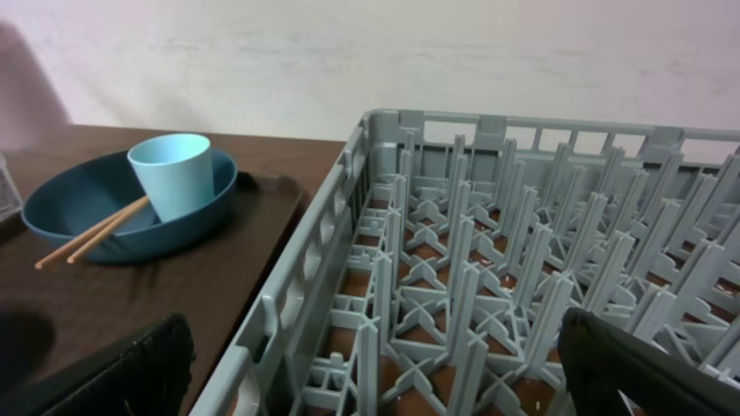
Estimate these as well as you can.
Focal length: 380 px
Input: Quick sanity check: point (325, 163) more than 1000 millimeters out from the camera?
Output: No.
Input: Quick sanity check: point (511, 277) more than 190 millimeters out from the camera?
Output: Yes.
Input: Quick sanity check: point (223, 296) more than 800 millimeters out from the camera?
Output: No.
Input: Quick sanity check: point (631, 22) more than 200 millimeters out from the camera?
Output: Yes.
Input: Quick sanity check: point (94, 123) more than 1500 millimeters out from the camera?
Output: No.
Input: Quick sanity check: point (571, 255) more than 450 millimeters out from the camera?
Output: No.
